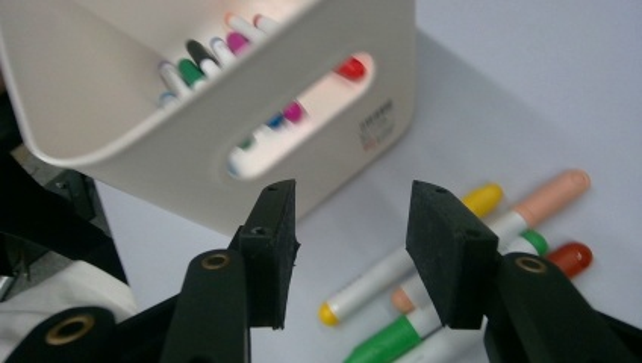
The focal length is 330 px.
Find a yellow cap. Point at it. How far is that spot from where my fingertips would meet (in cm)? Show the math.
Where the fingertips would meet: pixel (346, 200), depth ≈ 11.2 cm
Yellow cap: pixel (482, 200), depth ≈ 19.9 cm
Forward = object depth - fingertip depth = 19.9 - 11.2 = 8.7 cm
Right of the fingertips ≈ 8.9 cm
Down from the fingertips ≈ 0.5 cm
Straight-line distance = √(forward² + right² + down²) = √(8.7² + 8.9² + 0.5²) = 12.5 cm
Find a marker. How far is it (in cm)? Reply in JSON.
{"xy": [395, 265], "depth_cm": 19.9}
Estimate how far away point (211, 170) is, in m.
0.140
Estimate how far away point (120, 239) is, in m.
0.280
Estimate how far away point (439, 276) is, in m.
0.078
